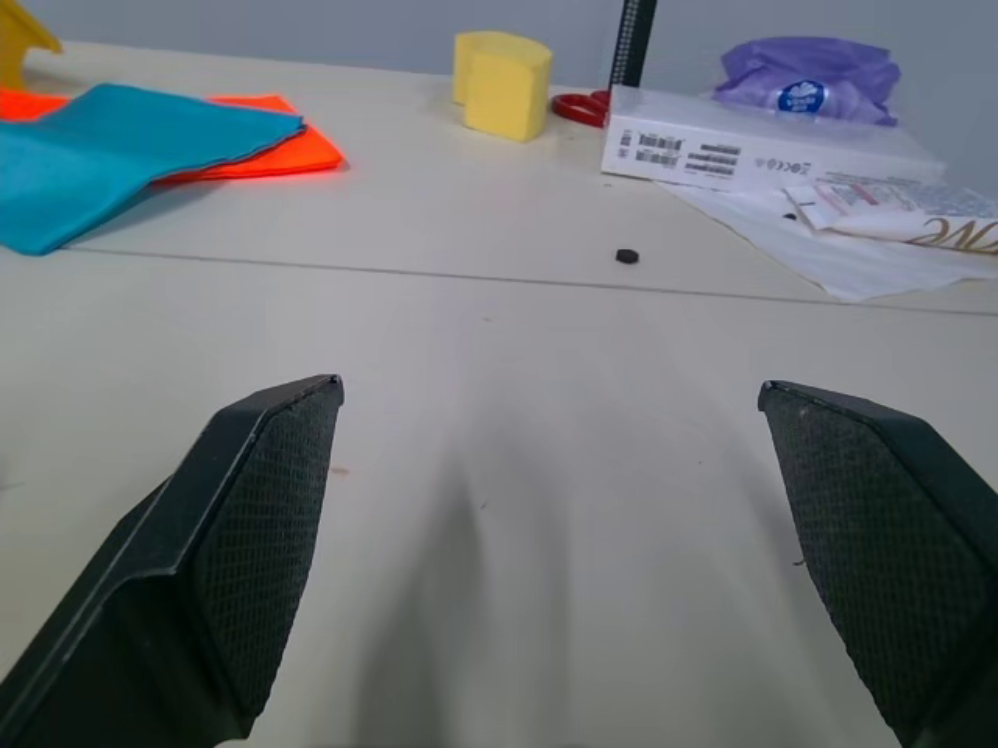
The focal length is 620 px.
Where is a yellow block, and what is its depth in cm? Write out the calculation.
Position in the image: (507, 74)
Endpoints: (464, 79), (547, 93)
Size in pixels = sqrt((547 - 464)**2 + (93 - 79)**2) = 84 px
Actual size ~ 5.8 cm
Distance from the camera = focal length * actual size / size in pixels = 620 * 5.8 / 84 = 42.8 cm
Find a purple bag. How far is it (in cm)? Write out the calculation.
Position in the image: (839, 78)
Endpoints: (722, 62), (892, 86)
Size in pixels = sqrt((892 - 722)**2 + (86 - 62)**2) = 172 px
Actual size ~ 11.7 cm
Distance from the camera = focal length * actual size / size in pixels = 620 * 11.7 / 172 = 42.2 cm
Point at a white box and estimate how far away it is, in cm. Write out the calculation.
Position in the image: (677, 139)
Endpoints: (605, 128), (940, 178)
Size in pixels = sqrt((940 - 605)**2 + (178 - 128)**2) = 339 px
Actual size ~ 19.9 cm
Distance from the camera = focal length * actual size / size in pixels = 620 * 19.9 / 339 = 36.4 cm
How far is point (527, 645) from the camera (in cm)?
12.4
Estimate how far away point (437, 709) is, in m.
0.112
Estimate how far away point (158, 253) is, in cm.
24.8
